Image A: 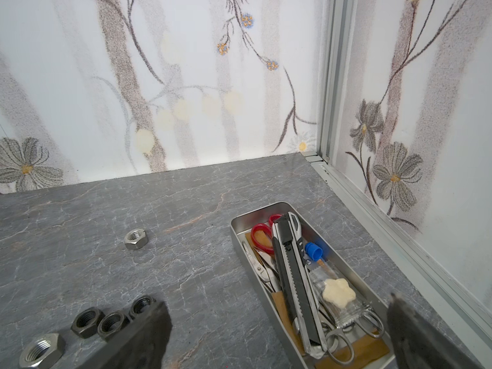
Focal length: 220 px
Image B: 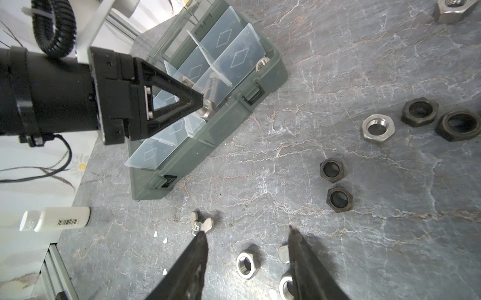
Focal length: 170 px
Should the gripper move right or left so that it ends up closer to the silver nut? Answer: right
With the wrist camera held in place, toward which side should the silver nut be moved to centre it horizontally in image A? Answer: right
